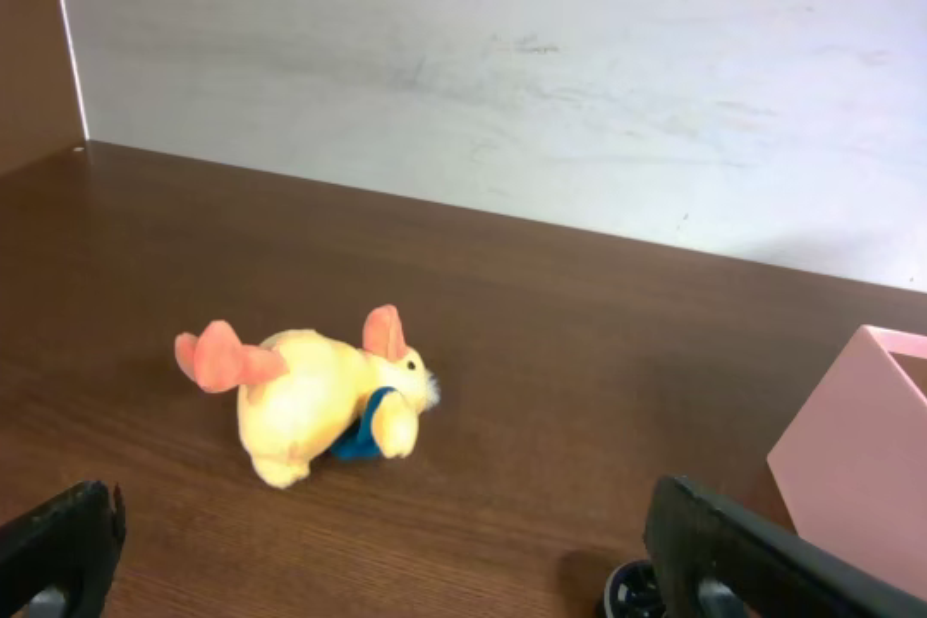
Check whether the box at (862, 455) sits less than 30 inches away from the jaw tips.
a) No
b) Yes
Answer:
b
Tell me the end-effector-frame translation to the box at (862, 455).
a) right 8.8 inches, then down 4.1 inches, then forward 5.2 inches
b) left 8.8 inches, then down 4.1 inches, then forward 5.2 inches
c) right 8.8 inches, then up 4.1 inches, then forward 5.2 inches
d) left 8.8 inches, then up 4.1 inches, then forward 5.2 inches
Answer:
a
